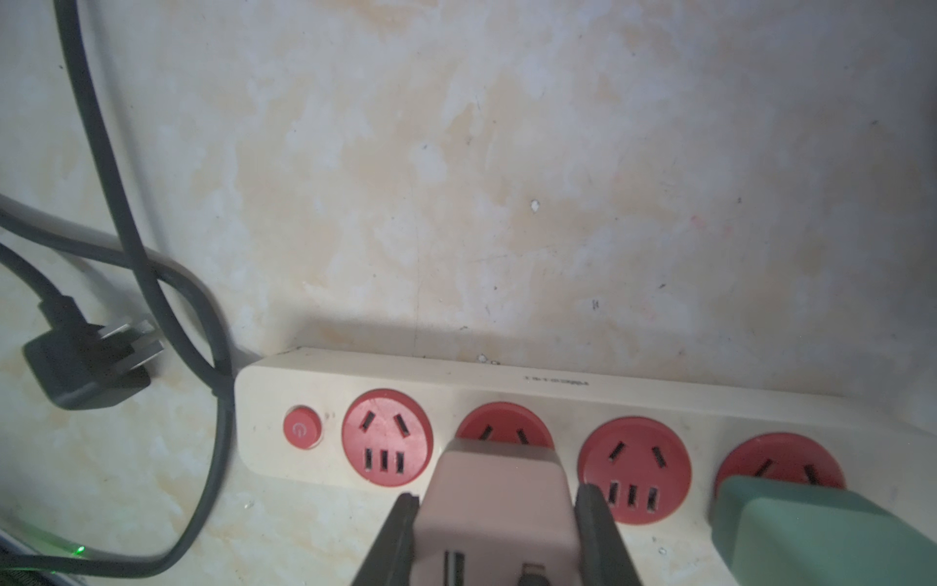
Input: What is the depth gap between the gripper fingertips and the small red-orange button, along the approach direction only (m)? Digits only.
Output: 0.023
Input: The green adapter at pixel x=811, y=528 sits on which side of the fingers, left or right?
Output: right
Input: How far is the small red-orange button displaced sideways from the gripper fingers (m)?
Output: 0.057 to the left
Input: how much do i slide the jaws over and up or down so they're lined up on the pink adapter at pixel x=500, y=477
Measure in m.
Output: 0.009 to the right and 0.013 up
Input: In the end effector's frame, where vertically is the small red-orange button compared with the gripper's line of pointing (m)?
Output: 0.002 up
